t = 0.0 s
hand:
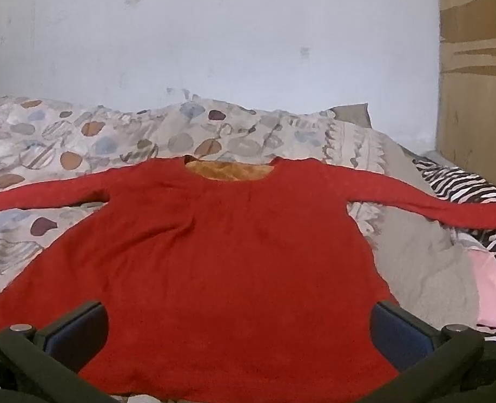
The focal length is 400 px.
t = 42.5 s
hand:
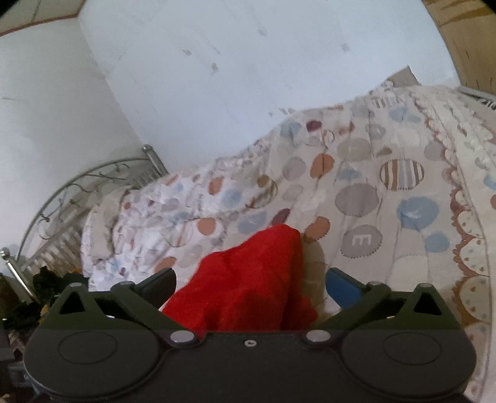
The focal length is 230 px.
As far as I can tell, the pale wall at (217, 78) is 132.5 cm from the camera.
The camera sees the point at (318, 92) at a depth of 116.8 cm.
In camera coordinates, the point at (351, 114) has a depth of 50.9 cm.
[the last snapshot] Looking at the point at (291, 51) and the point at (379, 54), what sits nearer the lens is the point at (379, 54).
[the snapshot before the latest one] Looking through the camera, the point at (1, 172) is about 73.6 cm away.
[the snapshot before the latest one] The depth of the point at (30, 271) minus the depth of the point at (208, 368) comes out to 12.7 cm.
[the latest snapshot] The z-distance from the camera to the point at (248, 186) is 57.4 cm.
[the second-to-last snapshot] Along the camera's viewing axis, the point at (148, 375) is 26.1 cm out.
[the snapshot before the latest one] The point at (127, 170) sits 69.7 cm from the camera.
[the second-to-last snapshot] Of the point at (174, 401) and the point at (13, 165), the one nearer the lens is the point at (174, 401).
